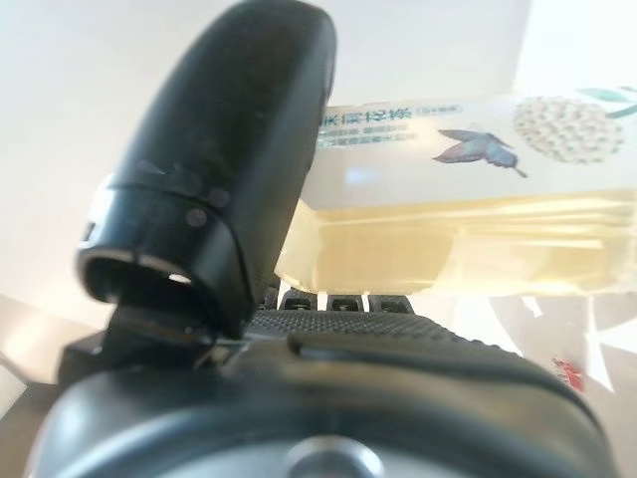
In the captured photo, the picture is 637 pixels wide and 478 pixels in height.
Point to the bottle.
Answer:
(469, 228)

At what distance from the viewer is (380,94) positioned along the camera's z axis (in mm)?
222

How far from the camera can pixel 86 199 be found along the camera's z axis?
312 millimetres
